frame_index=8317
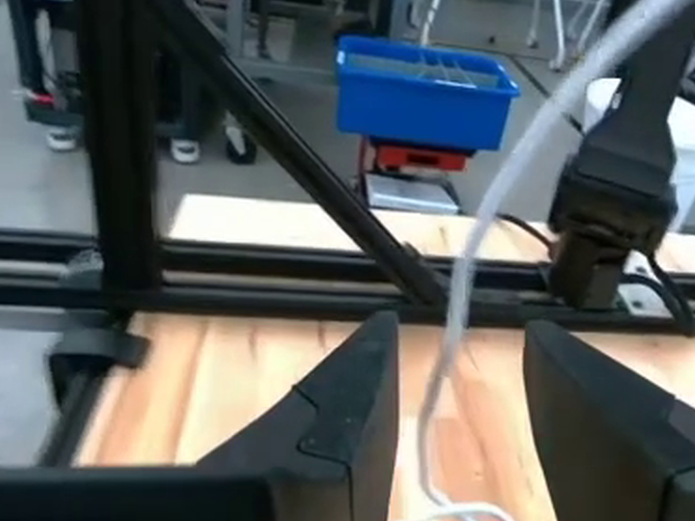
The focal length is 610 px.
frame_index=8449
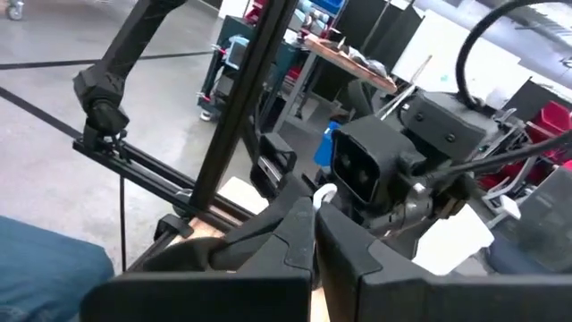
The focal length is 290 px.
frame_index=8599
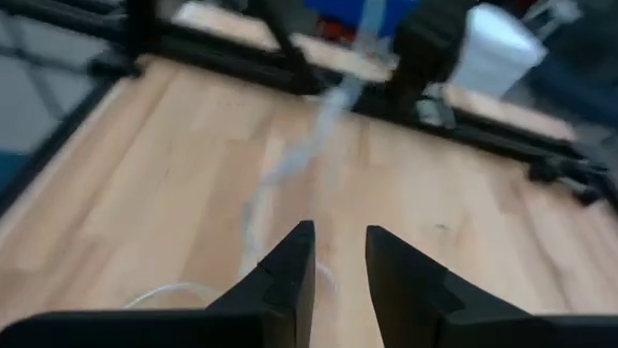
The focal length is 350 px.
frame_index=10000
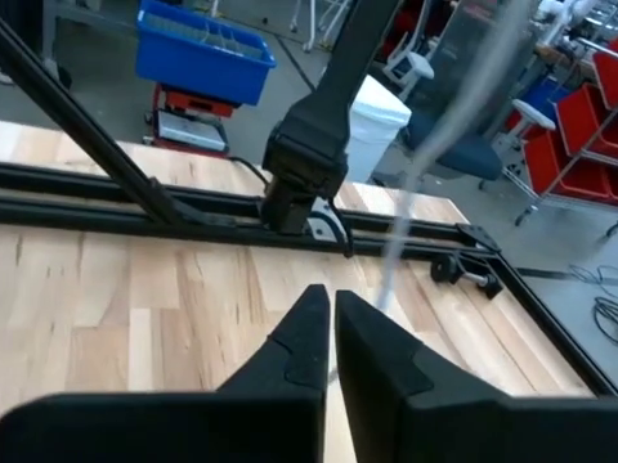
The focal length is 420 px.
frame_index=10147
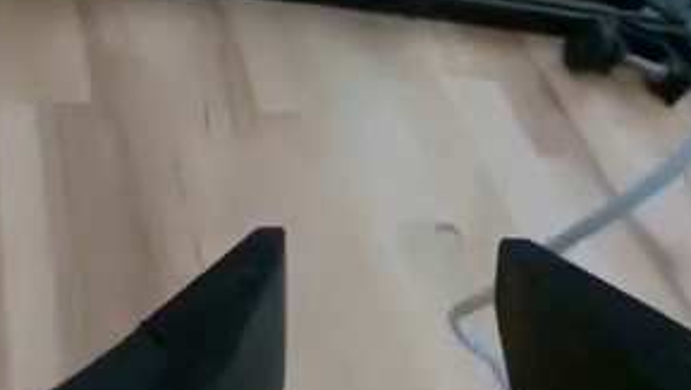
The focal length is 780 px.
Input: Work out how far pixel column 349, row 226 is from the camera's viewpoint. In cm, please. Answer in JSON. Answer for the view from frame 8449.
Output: {"value_cm": 8.2}
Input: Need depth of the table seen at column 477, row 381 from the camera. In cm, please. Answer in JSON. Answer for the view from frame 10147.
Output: {"value_cm": 34.6}
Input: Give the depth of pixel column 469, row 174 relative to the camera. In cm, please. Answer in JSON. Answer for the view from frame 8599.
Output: {"value_cm": 47.8}
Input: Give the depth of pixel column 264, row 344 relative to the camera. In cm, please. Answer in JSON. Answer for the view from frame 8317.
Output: {"value_cm": 44.4}
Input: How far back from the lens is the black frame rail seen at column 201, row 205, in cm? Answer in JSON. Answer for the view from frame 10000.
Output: {"value_cm": 48.6}
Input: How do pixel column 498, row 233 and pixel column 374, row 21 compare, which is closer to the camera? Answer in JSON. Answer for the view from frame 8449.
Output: {"value": "pixel column 498, row 233"}
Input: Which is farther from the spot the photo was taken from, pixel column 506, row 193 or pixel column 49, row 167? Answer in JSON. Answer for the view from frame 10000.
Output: {"value": "pixel column 506, row 193"}
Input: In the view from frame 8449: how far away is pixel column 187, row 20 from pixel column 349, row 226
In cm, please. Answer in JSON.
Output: {"value_cm": 576.8}
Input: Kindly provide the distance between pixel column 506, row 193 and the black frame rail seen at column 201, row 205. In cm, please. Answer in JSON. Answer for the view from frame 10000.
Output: {"value_cm": 316.2}
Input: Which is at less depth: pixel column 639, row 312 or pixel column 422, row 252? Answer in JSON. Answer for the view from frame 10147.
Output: {"value": "pixel column 639, row 312"}
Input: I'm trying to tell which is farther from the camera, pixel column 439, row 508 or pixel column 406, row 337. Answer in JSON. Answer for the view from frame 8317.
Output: {"value": "pixel column 406, row 337"}
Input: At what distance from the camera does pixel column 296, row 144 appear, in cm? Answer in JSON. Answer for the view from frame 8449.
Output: {"value_cm": 275.0}
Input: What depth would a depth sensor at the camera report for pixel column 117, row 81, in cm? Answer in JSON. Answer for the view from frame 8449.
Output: {"value_cm": 51.9}
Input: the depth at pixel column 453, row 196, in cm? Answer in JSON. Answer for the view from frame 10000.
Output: {"value_cm": 281.1}
